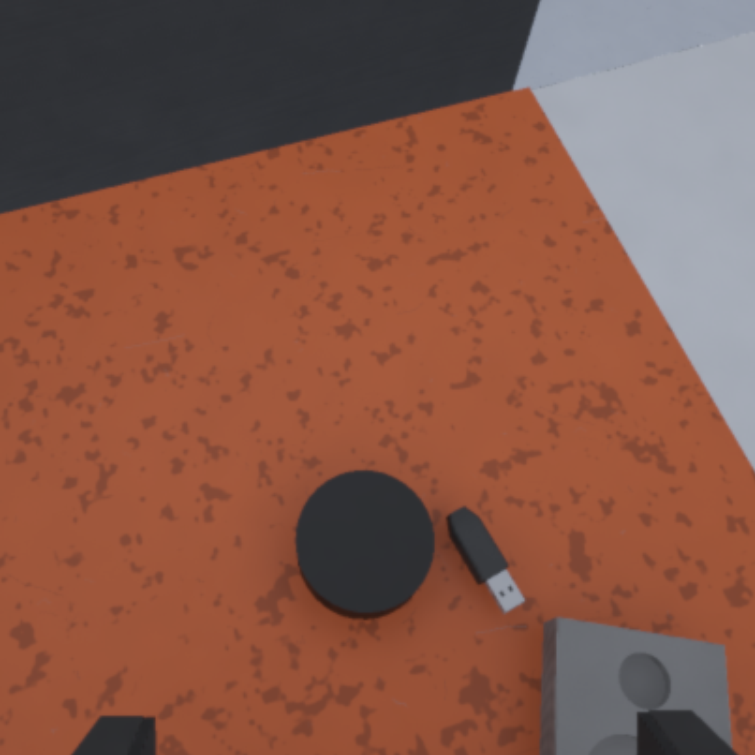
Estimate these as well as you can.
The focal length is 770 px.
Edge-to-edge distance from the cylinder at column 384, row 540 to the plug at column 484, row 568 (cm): 0.8
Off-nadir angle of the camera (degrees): 23
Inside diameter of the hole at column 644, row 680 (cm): 1.6
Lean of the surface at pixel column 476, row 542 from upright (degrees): 89
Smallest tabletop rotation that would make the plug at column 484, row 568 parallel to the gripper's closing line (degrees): 62
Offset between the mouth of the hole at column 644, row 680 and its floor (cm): 0.5
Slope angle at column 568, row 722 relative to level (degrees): 0
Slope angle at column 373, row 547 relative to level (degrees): 0
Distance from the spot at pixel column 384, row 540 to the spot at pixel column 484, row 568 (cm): 3.7
